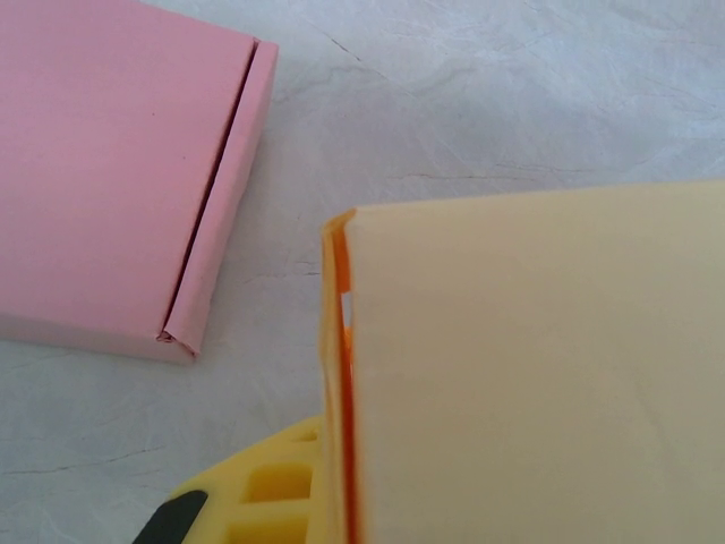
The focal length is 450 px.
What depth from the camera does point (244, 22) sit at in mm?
203

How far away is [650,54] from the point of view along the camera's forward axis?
0.260m

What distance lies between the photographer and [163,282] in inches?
4.57

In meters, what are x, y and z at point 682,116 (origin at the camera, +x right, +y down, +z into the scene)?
(0.184, -0.089, 0.248)

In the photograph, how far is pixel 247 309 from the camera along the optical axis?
0.161m

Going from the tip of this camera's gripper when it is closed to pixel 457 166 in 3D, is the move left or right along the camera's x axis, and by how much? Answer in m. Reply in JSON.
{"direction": "right", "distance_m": 0.045}

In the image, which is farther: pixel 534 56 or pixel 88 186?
pixel 534 56

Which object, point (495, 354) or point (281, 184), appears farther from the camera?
point (281, 184)

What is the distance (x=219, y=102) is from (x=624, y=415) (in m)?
0.134

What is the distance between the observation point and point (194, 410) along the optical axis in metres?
0.147

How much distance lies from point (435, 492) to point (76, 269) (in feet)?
0.364

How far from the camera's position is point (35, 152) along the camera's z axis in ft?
0.388

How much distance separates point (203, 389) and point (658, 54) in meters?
0.307

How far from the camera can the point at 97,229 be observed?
11.6 cm

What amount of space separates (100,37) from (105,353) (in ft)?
0.322

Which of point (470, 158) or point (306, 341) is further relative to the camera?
point (470, 158)

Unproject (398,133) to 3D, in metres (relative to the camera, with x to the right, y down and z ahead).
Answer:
(0.019, -0.064, 0.201)

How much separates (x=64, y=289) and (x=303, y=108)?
12.4 centimetres

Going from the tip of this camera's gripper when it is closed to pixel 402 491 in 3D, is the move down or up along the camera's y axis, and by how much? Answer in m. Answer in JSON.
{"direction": "up", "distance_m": 0.018}

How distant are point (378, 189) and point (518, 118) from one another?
0.289 ft

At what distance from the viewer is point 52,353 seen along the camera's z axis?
143mm

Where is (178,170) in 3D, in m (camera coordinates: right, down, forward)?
(-0.050, -0.029, 0.126)

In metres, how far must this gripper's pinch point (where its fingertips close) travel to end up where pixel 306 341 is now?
0.073

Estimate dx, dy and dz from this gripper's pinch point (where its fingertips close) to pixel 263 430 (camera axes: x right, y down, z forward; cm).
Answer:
(-3.2, 1.8, 5.7)

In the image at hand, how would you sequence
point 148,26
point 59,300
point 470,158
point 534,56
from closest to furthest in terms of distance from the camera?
point 59,300 → point 148,26 → point 470,158 → point 534,56

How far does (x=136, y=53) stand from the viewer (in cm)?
13.3

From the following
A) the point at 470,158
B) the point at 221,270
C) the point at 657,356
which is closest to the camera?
the point at 657,356
